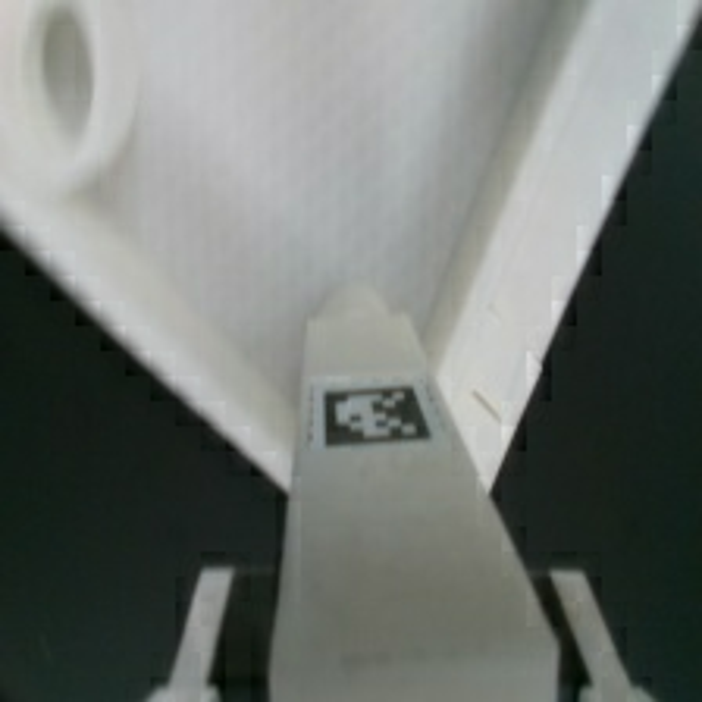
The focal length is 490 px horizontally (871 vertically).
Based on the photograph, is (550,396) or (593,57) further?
(550,396)

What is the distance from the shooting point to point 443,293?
0.572 feet

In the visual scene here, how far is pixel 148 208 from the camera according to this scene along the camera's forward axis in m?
0.168

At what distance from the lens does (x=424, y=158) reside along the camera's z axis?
172 mm

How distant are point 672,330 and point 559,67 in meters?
0.085

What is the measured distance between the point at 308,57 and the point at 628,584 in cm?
17.4

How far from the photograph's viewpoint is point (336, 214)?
0.567ft

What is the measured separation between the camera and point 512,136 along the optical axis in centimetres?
16.3

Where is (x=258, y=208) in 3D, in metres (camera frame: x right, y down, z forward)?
(-0.034, -0.027, 0.171)

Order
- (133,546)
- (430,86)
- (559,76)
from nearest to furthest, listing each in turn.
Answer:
(559,76) → (430,86) → (133,546)

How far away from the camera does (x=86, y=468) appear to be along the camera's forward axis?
0.183m

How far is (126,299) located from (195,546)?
6.6cm

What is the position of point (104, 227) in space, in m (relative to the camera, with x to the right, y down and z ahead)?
(-0.082, -0.022, 0.163)

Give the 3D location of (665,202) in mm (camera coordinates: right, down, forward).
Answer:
(114, -30, 182)

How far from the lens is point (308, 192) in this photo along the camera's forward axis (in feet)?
0.561

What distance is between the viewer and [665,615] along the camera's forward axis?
210mm

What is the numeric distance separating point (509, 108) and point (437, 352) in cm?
5.5

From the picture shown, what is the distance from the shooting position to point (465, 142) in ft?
0.565

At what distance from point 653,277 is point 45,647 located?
0.246 meters

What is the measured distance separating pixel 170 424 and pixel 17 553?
66 mm

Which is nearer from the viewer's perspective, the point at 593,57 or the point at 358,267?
the point at 593,57

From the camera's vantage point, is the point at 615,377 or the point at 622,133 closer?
the point at 622,133

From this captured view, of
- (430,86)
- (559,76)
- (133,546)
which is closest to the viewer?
(559,76)
